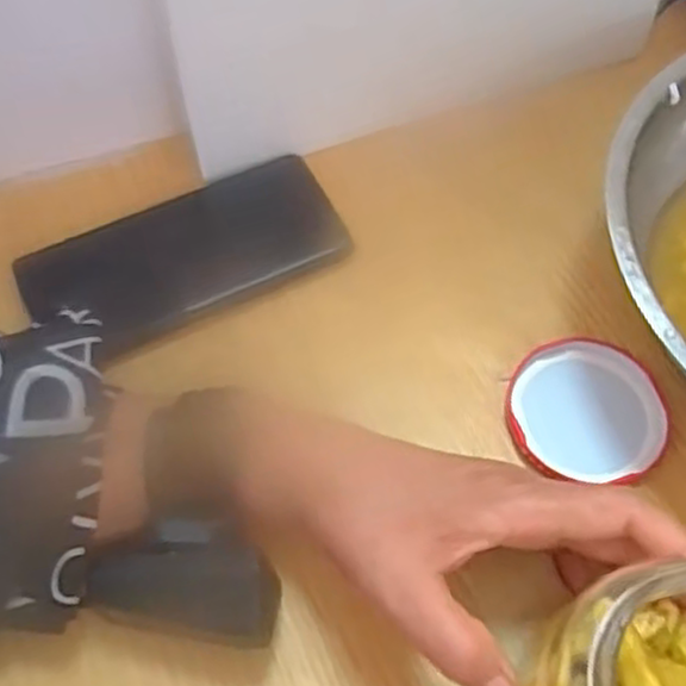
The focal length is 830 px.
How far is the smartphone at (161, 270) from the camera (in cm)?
43.0
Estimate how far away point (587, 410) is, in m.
0.377
